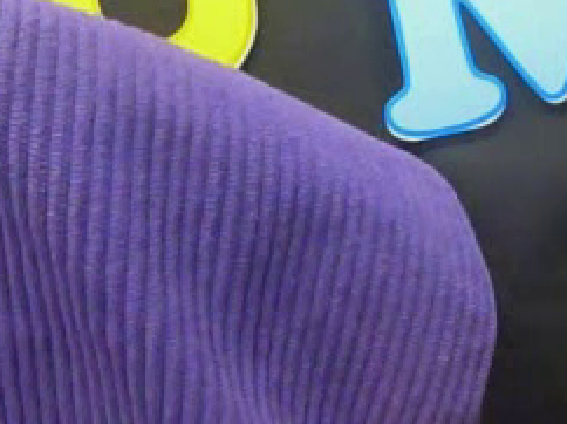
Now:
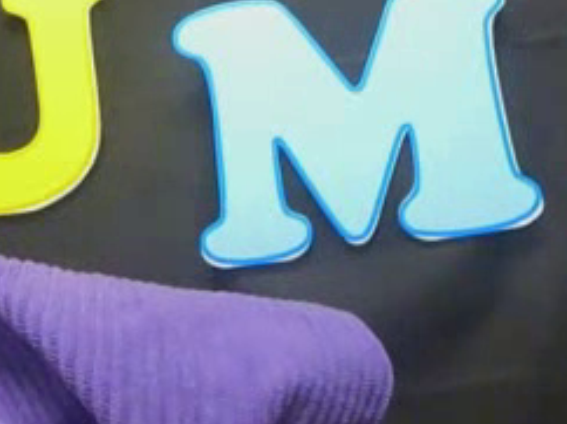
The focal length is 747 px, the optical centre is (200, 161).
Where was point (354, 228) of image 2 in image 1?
[551, 85]
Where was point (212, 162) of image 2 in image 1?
[388, 26]
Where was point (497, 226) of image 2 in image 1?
out of view
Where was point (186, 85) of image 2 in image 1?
out of view
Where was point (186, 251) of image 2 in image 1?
[375, 129]
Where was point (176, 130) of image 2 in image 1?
out of view
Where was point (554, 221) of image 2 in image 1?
out of view
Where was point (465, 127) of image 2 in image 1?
out of view
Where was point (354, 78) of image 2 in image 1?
out of view
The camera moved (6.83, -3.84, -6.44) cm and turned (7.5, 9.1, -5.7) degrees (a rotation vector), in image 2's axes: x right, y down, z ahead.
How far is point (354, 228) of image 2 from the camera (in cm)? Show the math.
Same point in image 1: (551, 85)
Lens distortion: too large to triangulate
Depth by eye ≈ 74.6 cm
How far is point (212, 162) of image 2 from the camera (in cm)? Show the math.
Same point in image 1: (388, 26)
Lens distortion: too large to triangulate
Depth by eye ≈ 79.3 cm
